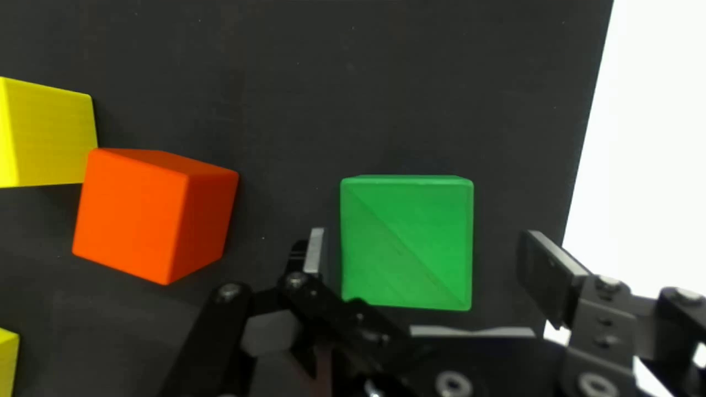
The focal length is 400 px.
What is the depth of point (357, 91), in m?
0.208
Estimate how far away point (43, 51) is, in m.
0.236
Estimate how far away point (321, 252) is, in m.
0.145
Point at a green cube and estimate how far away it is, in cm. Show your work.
Pixel: (405, 213)
Edges: (341, 241), (472, 243)
Size in the image = sqrt((472 - 341)^2 + (243 - 241)^2) = 131 px
True size: about 5.1 cm
Distance from the camera = focal length * true size / size in the image = 400 * 5.1 / 131 = 15.6 cm
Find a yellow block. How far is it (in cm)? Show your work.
Pixel: (47, 122)
Edges: (48, 87), (48, 184)
Size in the image = 184 - 87 = 97 px
True size: about 4.9 cm
Distance from the camera = focal length * true size / size in the image = 400 * 4.9 / 97 = 20.2 cm
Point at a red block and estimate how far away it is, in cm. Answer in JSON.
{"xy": [158, 196], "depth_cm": 17.5}
